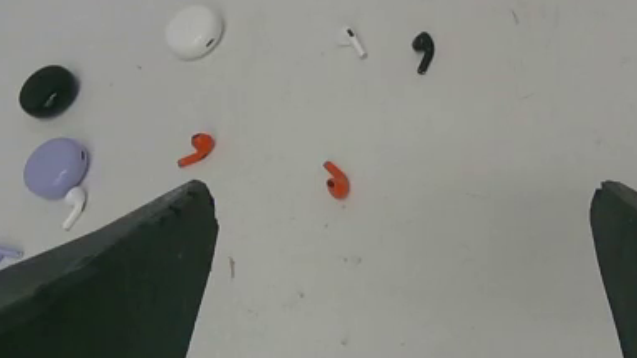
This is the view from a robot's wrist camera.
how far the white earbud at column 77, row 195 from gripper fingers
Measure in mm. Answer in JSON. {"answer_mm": 427}
